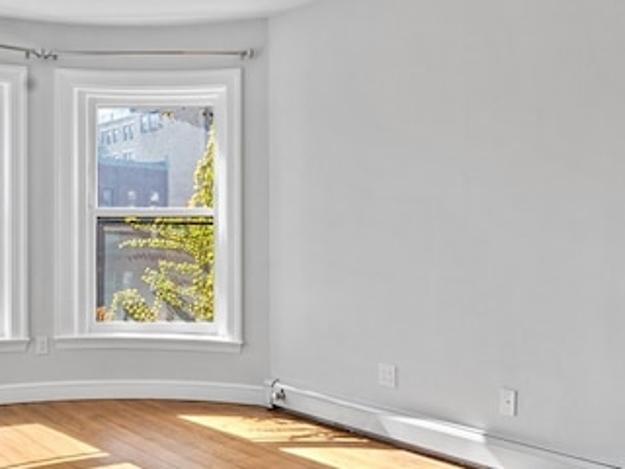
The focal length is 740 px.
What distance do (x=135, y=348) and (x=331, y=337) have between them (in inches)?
54.1

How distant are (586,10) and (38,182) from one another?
332cm

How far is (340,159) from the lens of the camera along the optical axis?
4.27 m

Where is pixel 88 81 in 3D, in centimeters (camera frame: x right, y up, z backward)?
(-148, 101, -479)

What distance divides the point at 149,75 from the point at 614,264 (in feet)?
10.1

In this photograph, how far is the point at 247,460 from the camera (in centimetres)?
361

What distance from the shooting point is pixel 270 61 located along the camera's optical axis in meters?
4.74

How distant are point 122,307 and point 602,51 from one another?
326cm

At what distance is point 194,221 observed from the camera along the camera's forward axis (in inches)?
193

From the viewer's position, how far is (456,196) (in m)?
3.71

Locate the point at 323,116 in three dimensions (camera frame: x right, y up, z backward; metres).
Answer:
(0.05, 0.69, -4.37)

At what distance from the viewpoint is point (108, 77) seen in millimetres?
4786

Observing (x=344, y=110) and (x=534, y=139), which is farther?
(x=344, y=110)

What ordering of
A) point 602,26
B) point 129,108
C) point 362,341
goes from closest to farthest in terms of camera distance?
point 602,26, point 362,341, point 129,108

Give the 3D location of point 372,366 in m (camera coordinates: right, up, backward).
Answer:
(0.32, -0.72, -4.10)

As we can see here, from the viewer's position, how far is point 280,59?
467cm

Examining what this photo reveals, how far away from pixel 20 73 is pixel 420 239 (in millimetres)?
2758

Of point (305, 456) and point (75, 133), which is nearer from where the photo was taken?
point (305, 456)

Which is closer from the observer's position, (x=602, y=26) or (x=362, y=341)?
(x=602, y=26)

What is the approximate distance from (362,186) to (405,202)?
1.02ft

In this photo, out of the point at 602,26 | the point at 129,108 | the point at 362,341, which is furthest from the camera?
the point at 129,108

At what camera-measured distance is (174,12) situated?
15.0ft

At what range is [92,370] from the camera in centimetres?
480
